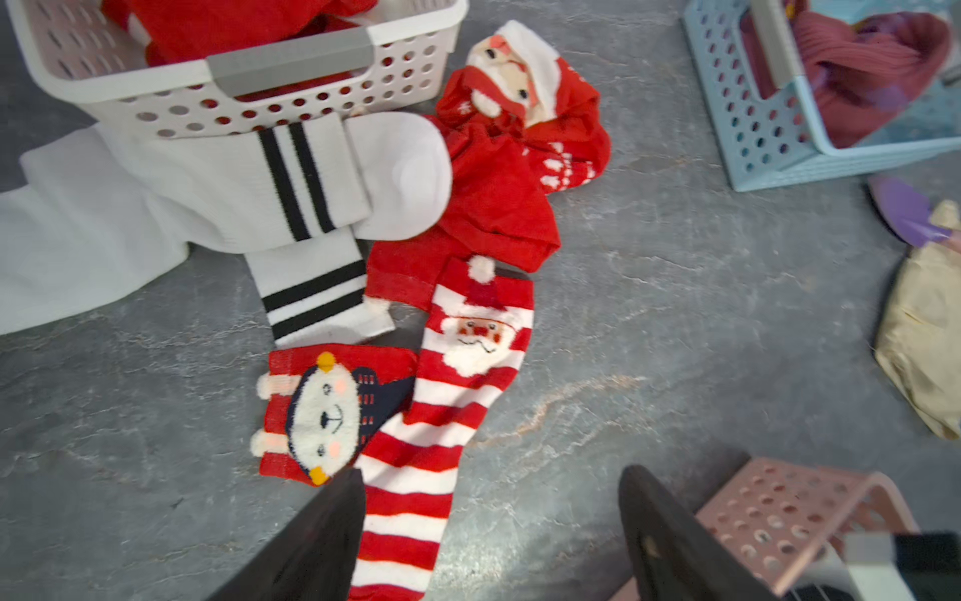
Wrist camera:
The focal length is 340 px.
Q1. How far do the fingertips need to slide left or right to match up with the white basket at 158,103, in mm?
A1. 165 mm left or so.

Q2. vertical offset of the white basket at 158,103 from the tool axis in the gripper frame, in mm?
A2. The gripper should go 92 mm up.

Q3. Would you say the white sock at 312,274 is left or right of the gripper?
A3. left

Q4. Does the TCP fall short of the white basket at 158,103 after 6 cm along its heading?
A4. Yes

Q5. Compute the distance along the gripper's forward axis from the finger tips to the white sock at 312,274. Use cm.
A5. It's 15.0 cm.

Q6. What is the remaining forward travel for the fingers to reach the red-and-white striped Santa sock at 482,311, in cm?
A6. 15.5 cm ahead.

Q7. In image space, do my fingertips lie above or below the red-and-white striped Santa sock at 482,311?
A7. In the image, the fingertips are below the red-and-white striped Santa sock at 482,311.

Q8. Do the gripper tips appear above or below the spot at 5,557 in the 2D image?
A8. In the 2D image, the gripper tips are above the spot at 5,557.

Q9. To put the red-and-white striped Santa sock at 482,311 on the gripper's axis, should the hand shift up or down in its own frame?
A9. It's down.

